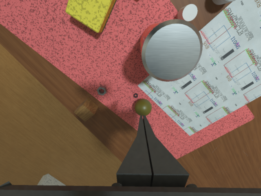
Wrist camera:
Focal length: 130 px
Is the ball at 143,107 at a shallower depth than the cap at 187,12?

no

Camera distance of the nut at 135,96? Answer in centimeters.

~30.2 cm

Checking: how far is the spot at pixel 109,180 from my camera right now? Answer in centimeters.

~200.1 cm

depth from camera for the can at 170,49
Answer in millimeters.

~136 mm

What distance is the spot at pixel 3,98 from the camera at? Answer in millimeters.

~1344 mm

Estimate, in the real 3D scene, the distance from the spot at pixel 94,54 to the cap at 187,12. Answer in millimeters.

~179 mm

